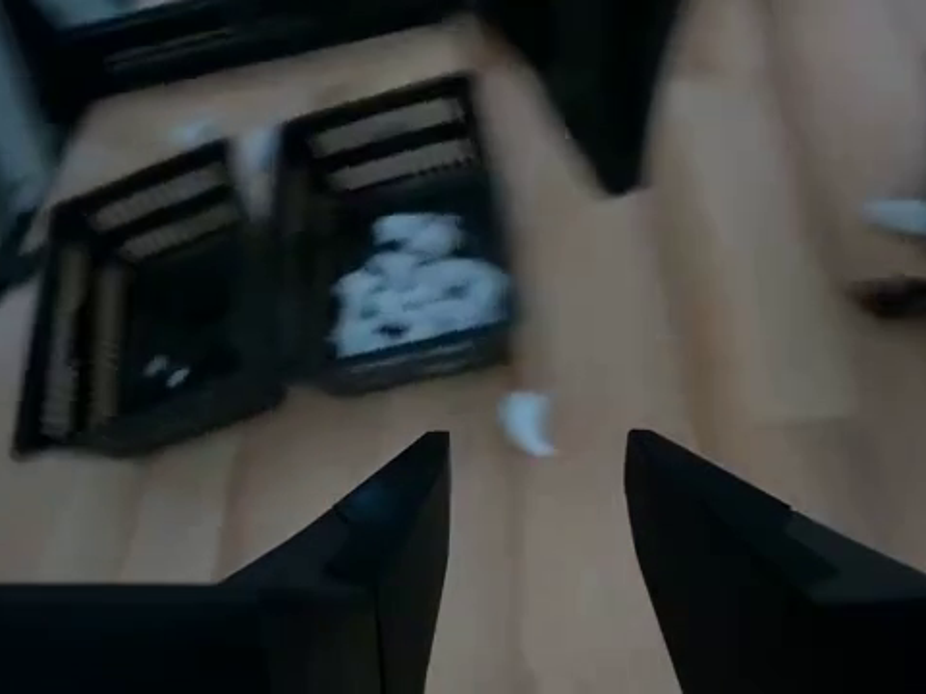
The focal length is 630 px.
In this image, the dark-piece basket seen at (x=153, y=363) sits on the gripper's left.
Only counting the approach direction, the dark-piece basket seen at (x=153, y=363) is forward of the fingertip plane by 21.1 cm.
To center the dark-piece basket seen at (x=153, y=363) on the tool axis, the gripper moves 18.1 cm left and 6.8 cm down.
